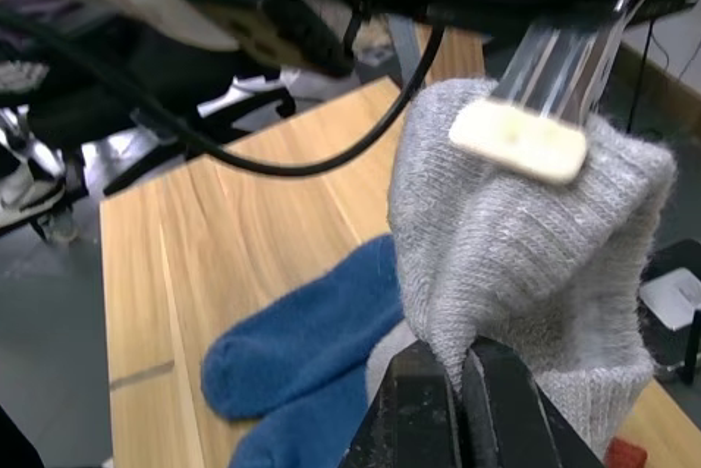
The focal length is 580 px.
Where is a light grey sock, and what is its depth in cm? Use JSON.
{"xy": [530, 264], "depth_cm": 8.8}
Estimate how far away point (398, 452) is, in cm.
6.5
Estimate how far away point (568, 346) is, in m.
0.106
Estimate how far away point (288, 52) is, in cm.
14.9
